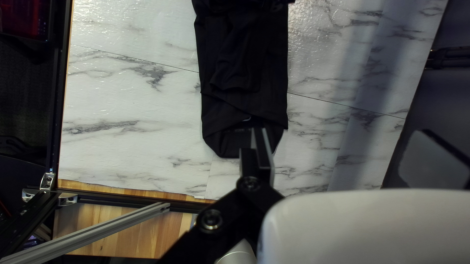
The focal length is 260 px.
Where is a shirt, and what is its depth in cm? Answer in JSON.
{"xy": [240, 73], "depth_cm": 49.9}
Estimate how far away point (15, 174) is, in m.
0.668
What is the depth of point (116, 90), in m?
0.508
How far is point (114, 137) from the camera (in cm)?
52.8
